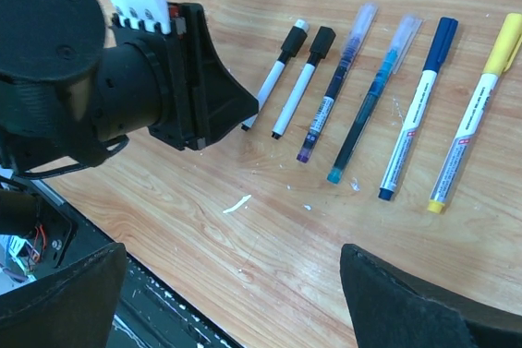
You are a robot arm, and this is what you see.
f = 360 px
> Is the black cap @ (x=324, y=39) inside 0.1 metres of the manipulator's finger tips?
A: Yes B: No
B
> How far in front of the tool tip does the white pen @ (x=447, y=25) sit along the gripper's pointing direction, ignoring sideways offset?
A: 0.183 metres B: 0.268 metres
A
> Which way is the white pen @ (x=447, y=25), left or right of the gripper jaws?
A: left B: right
B
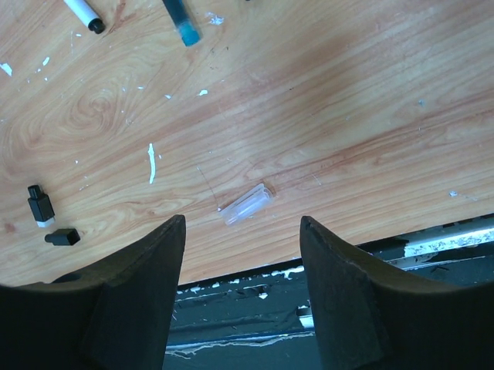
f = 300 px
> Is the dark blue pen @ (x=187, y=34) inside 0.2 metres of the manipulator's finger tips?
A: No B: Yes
B
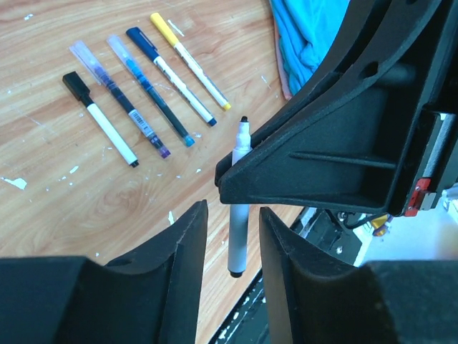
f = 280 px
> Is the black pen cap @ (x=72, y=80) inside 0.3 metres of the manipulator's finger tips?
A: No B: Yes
B
